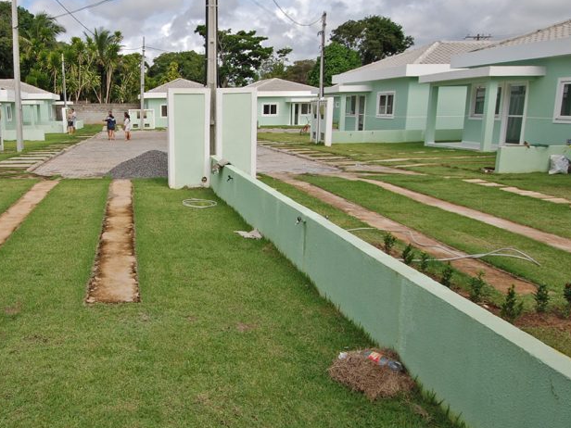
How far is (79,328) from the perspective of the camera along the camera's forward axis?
4.33 metres

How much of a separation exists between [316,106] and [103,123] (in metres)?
28.7

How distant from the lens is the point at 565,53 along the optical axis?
1757 cm

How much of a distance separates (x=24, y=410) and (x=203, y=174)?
8894mm

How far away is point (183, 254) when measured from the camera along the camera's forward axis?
261 inches

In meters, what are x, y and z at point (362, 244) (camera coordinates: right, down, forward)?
(0.58, 0.24, 4.61)

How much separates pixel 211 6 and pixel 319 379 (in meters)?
9.43

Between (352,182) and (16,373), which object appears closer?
(16,373)

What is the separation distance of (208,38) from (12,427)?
9807 millimetres

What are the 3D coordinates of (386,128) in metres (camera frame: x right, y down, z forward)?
(4.56, -4.02, 27.77)

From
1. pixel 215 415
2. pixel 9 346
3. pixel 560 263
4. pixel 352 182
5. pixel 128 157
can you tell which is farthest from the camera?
pixel 128 157

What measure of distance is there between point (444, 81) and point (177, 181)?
12622mm

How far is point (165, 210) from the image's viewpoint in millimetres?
9313

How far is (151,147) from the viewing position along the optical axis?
23.1m

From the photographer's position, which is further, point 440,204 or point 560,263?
point 440,204

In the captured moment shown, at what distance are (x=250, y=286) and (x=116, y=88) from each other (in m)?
55.6

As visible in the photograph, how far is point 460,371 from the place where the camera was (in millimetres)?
3209

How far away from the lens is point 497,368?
9.53 feet

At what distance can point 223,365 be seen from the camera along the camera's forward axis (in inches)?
152

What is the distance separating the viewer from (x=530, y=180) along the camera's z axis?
13347mm

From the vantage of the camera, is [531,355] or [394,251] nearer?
[531,355]

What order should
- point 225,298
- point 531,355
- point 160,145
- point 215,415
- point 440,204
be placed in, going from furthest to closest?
1. point 160,145
2. point 440,204
3. point 225,298
4. point 215,415
5. point 531,355

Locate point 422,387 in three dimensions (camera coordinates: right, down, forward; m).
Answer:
(0.80, 1.05, 3.57)
